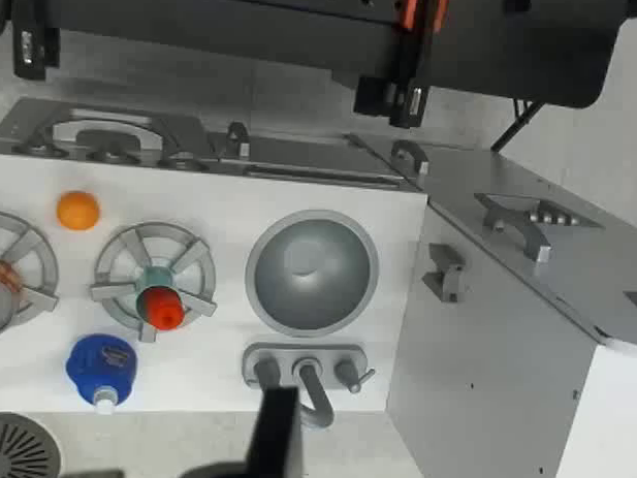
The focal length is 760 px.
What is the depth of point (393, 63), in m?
0.851
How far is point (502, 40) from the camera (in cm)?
86.7
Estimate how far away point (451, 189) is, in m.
0.958
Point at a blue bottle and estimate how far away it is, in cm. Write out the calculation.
Position in the image: (101, 362)
Edges: (77, 343), (129, 394)
Apparent span = sqrt((129 - 77)^2 + (394 - 343)^2) = 73 px
True span: about 8.8 cm
Depth = focal length * true span / apparent span = 760 * 8.8 / 73 = 91.6 cm
